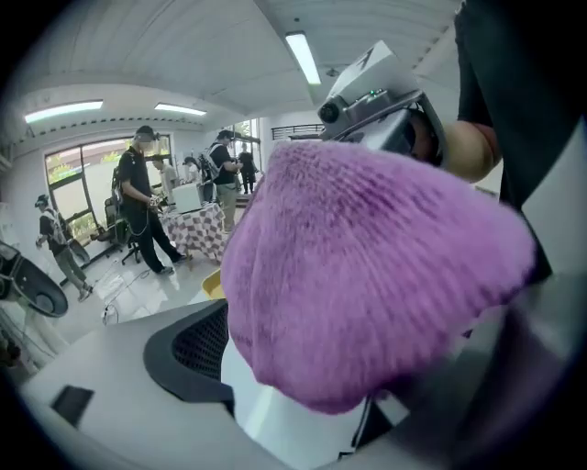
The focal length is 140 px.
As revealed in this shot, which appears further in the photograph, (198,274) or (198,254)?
(198,254)

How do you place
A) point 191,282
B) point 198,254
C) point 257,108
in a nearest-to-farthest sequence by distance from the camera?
point 191,282
point 198,254
point 257,108

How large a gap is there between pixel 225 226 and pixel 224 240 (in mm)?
1098

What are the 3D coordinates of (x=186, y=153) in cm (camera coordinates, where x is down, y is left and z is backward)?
(-272.2, 364.4, -360.5)

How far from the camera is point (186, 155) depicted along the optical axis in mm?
3621

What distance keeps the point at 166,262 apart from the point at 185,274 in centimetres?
56.7

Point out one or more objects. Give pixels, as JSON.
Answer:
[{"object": "white drink container", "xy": [274, 418]}]

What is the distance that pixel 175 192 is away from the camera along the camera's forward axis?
45.81 inches

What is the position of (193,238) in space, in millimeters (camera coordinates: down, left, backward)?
(46, 1138, -1358)

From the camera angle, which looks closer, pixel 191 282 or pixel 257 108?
pixel 191 282

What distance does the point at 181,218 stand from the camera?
120.8 centimetres

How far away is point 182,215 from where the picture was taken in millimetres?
1223

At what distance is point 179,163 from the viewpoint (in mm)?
3472

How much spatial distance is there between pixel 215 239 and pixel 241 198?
10.960ft

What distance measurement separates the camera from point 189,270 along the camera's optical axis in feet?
5.175

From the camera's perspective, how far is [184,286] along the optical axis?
1331 mm

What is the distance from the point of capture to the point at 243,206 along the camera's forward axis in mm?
4240

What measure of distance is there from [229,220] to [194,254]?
0.984m
